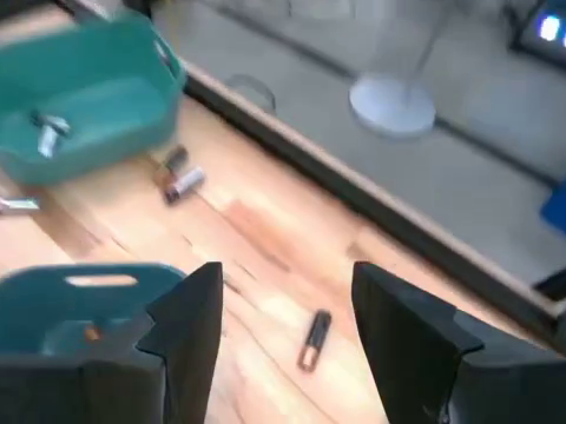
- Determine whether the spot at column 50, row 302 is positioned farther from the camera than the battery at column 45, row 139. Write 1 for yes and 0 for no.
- 0
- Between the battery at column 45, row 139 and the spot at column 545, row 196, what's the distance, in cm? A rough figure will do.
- 183 centimeters
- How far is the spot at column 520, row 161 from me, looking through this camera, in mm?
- 1749 millimeters
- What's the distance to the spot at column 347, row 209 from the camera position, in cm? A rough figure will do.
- 40 centimeters
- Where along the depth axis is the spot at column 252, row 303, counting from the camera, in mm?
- 334 millimeters
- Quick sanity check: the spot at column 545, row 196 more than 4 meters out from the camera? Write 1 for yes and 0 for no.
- 0
